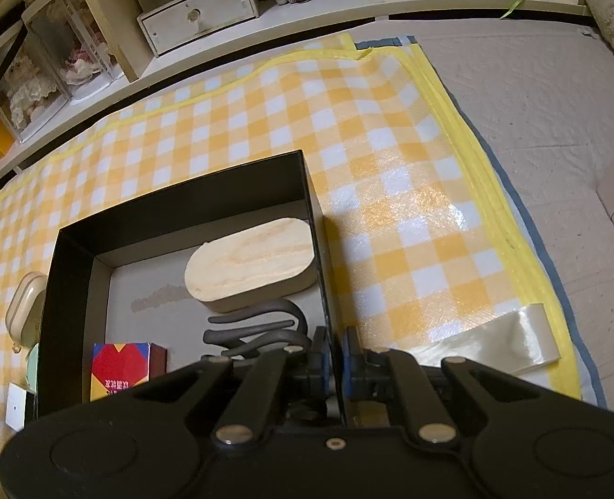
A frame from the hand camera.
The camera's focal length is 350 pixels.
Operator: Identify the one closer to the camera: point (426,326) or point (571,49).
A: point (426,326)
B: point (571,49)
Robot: A
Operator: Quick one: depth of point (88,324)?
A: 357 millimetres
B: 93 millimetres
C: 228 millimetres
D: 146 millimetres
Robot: C
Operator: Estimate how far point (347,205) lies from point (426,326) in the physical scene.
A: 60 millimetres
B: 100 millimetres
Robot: B
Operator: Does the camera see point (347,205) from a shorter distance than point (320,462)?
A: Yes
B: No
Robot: B
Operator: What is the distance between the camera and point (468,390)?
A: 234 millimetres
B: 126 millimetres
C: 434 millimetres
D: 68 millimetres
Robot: D
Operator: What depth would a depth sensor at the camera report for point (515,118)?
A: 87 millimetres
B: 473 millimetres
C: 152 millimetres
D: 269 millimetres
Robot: D
